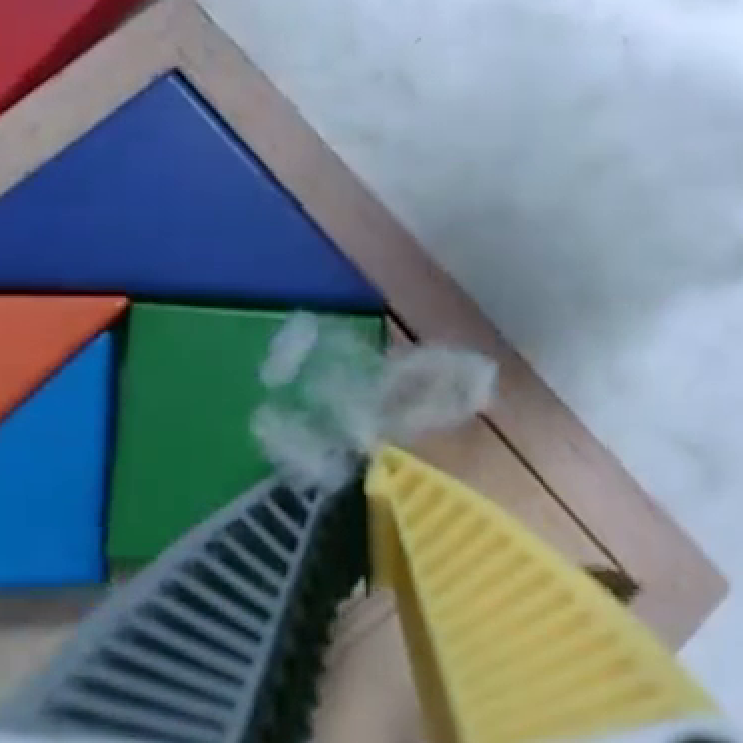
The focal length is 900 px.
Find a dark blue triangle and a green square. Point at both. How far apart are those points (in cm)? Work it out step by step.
Dark blue triangle: at (153, 201), depth ≈ 13.1 cm
Green square: at (207, 423), depth ≈ 12.4 cm
Gap in the image plane ≈ 3.3 cm
Depth gap = 13.1 − 12.4 = 0.7 cm
Straight-line distance = √(gap in the image plane² + depth gap²) = √(3.3² + 0.7²) = 3.4 cm
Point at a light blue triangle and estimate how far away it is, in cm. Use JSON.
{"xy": [5, 493], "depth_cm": 12.0}
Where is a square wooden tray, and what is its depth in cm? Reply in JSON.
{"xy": [437, 291], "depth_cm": 13.4}
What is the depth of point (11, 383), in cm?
12.3
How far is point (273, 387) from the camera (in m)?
0.124
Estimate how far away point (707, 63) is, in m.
0.158
